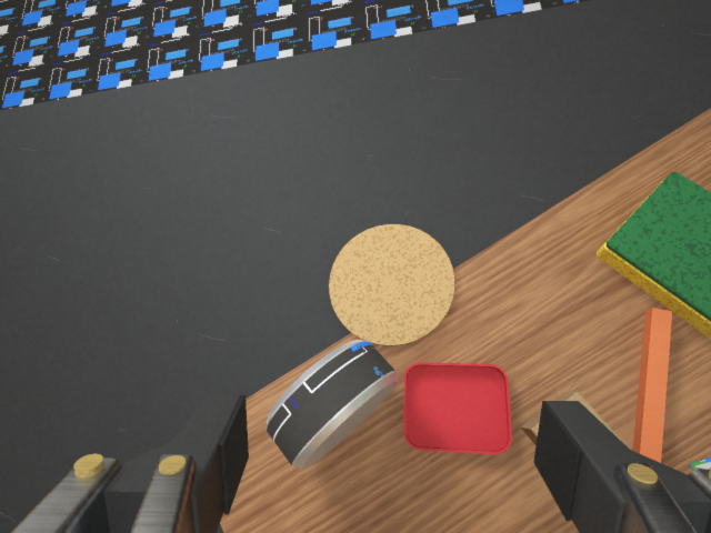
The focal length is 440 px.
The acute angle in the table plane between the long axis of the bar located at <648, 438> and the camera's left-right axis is 75 deg.
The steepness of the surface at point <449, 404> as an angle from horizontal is 0 deg.
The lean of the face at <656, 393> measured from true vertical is 90 deg.
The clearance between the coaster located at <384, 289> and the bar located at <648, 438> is 12.9 centimetres.
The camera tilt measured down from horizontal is 69 deg.
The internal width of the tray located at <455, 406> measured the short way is 5.4 centimetres.
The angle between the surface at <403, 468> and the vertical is 90 deg.
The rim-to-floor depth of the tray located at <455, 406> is 0.8 centimetres.
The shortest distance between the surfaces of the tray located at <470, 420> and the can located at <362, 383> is 1.1 centimetres.
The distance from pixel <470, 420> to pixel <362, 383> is 10.0 centimetres.
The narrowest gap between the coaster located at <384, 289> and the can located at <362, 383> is 1.6 centimetres.
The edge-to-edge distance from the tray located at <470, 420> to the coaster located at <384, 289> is 1.6 centimetres.
